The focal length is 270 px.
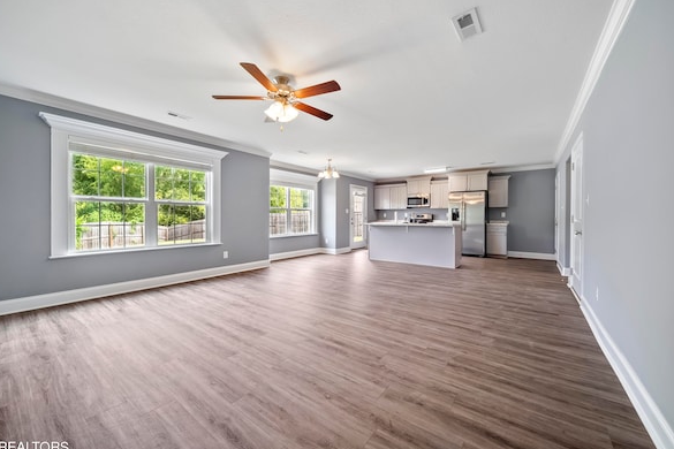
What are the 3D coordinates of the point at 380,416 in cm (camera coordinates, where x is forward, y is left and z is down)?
(155, -24, 108)

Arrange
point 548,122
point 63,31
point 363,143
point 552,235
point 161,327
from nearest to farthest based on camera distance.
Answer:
point 63,31 → point 161,327 → point 548,122 → point 363,143 → point 552,235

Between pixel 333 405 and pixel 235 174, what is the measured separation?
482 cm

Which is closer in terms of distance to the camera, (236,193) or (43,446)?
(43,446)

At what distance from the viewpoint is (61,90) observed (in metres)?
3.09

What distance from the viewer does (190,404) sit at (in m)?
1.65

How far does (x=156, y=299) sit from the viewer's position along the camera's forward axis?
371 centimetres

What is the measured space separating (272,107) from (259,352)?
220 cm

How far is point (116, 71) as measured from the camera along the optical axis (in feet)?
8.80

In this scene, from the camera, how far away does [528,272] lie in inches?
220

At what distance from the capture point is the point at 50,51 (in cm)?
237

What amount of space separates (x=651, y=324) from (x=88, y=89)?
17.0 feet

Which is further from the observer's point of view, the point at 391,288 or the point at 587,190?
the point at 391,288

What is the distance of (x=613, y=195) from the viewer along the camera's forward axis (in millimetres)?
2101

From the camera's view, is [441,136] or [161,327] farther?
[441,136]

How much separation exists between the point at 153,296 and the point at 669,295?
494 cm

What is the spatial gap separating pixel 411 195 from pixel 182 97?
748cm

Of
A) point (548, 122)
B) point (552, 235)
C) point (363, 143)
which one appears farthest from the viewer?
point (552, 235)

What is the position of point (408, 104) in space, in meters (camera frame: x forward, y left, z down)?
(3.42, -0.88, -1.50)

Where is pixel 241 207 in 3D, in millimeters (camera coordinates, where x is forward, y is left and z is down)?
(5616, 1975, -346)

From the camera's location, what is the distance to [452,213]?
26.7 feet

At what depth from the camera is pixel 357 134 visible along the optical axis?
4.64 m

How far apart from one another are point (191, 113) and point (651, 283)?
474 cm
